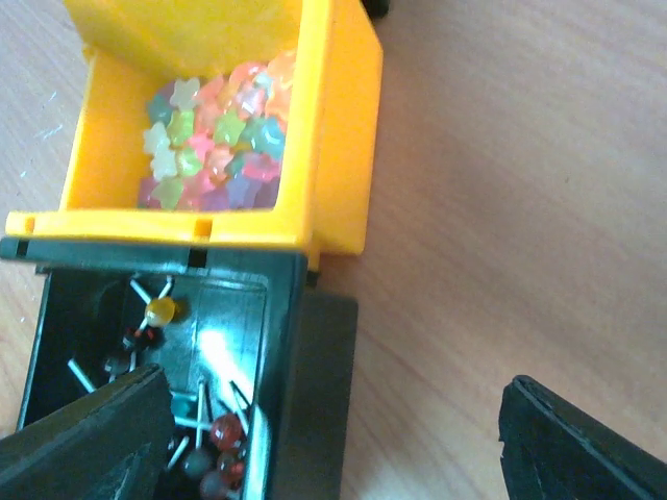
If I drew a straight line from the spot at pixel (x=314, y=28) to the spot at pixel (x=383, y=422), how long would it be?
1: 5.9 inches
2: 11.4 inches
1
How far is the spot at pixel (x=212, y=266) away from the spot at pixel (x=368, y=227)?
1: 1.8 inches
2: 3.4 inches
2
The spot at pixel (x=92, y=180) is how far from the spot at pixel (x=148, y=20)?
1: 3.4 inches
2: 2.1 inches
1
